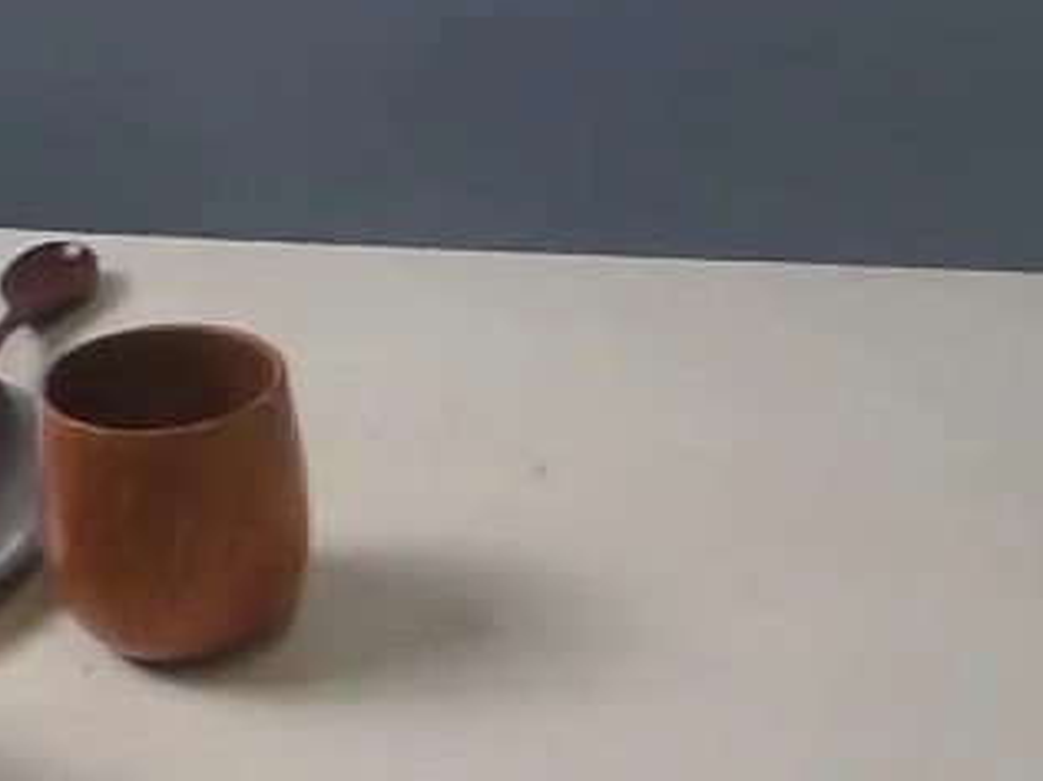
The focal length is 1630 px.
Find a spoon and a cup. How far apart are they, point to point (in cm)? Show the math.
Spoon: at (54, 279), depth ≈ 65.8 cm
Cup: at (170, 438), depth ≈ 40.0 cm
Difference across the image ≈ 11.1 cm
Depth difference = 65.8 - 40.0 = 25.8 cm
Total distance = √(difference across the image² + depth difference²) = √(11.1² + 25.8²) = 28.1 cm
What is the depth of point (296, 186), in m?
0.949
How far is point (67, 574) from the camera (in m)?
0.430
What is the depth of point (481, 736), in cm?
41.9
